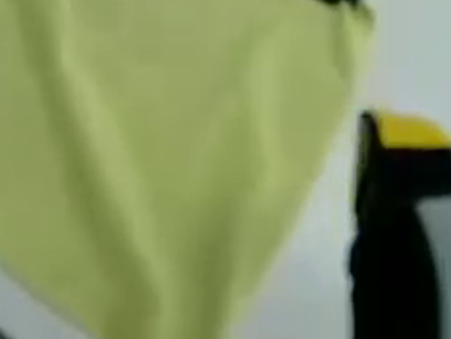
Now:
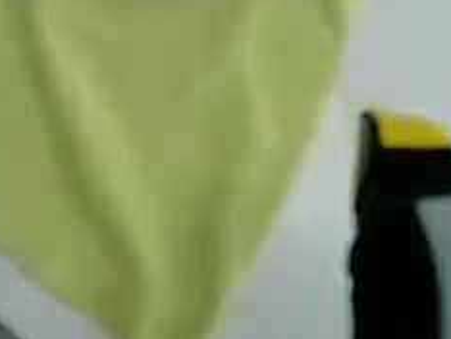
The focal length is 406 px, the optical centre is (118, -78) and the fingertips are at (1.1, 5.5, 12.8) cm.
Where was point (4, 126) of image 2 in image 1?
[13, 146]
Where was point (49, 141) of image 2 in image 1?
[58, 164]
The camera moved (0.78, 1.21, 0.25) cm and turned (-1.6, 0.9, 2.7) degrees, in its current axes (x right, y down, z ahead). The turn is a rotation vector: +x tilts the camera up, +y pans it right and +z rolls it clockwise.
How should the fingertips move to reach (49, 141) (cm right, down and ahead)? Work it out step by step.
Same point in image 1: (58, 164)
Lens distortion: too large to triangulate
Depth by eye ≈ 16.5 cm
Right of the camera ≈ -3.2 cm
Down from the camera ≈ 10.1 cm
From the fingertips = (right, down, depth) − fingertips = (-3.2, 10.1, 16.5) − (1.1, 5.5, 12.8) = (-4.3, 4.6, 3.7) cm
Would closing now pinch that exact spot? no
